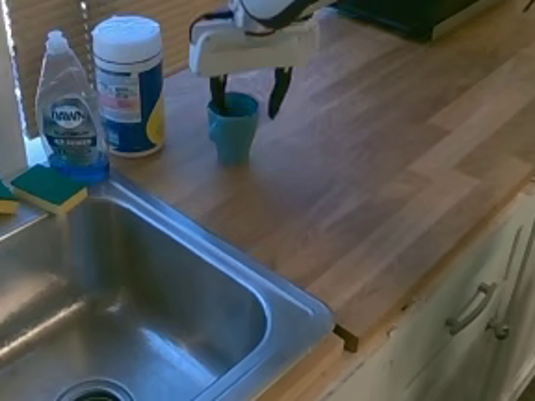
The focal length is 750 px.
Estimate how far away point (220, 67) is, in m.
1.104
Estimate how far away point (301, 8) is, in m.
0.903
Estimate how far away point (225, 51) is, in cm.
109.3
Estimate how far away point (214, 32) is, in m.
1.071
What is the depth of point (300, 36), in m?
1.125
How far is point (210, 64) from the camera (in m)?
1.096
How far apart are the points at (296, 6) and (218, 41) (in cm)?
20.4
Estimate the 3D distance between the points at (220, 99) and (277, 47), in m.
0.118
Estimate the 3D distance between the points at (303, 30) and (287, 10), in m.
0.215
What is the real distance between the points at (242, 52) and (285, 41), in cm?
7.0
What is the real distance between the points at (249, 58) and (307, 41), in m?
0.094
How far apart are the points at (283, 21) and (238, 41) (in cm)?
17.7
